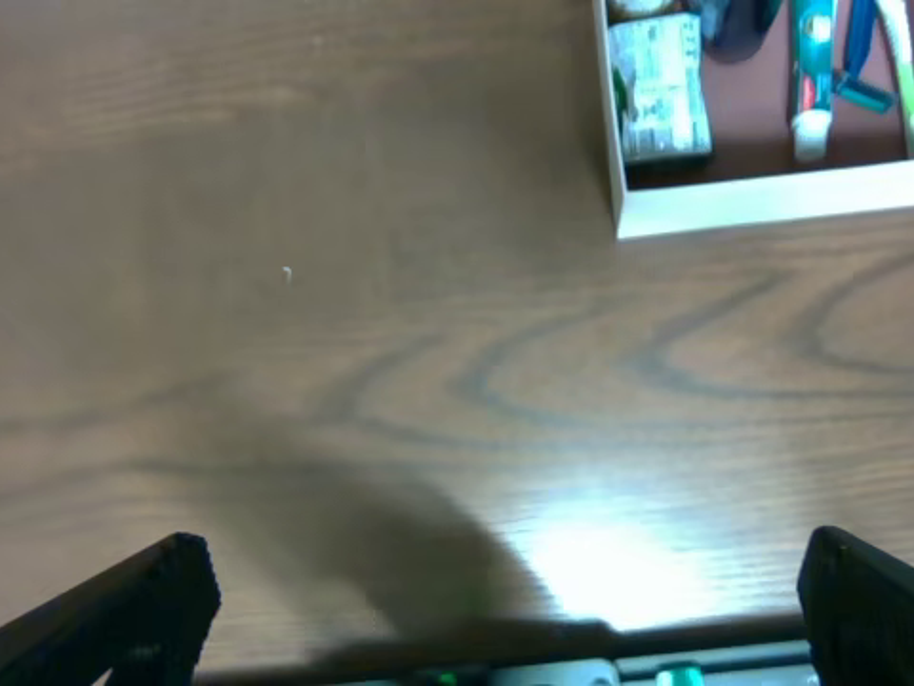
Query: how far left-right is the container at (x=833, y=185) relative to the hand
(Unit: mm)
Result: Right 168 mm.
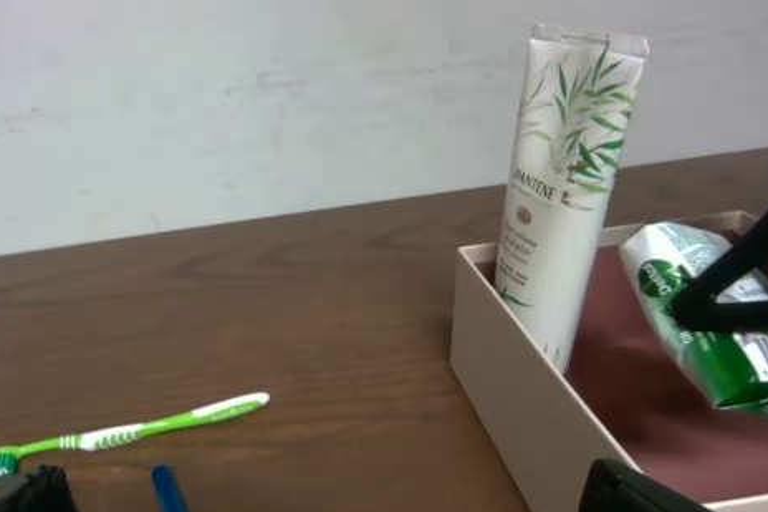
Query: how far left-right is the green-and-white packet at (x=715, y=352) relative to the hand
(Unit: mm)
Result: Right 152 mm.
